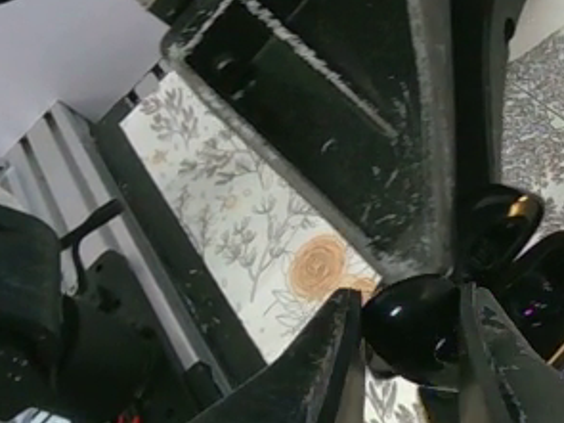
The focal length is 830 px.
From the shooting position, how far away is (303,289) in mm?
468

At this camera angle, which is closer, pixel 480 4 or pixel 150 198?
pixel 480 4

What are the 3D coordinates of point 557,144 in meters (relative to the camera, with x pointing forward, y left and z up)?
(0.406, -0.141, 0.034)

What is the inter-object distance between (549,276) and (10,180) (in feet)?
2.05

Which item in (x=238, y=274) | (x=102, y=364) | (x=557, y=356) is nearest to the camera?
(x=557, y=356)

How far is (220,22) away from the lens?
19.2 centimetres

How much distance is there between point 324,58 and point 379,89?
17 millimetres

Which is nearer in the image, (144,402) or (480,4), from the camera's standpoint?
(480,4)

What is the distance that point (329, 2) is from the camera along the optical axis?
7.64 inches

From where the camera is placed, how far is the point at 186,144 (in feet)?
1.98

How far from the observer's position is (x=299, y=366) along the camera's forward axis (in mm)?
103

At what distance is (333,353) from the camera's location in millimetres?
109

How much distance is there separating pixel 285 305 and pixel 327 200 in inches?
11.58

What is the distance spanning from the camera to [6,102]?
0.73 meters

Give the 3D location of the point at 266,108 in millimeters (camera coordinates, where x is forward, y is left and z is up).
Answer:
(197, 3, 24)

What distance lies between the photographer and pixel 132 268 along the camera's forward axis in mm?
563

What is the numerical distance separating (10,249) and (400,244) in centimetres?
30.7

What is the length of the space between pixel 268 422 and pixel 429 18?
11.4cm

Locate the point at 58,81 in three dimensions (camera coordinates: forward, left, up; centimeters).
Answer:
(73.6, 18.4, 11.0)

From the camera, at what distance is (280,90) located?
0.20m

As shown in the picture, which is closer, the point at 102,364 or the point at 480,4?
the point at 480,4

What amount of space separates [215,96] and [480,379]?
11.2 cm

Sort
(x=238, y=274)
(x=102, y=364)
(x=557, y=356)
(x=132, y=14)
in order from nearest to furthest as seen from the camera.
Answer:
1. (x=557, y=356)
2. (x=102, y=364)
3. (x=238, y=274)
4. (x=132, y=14)
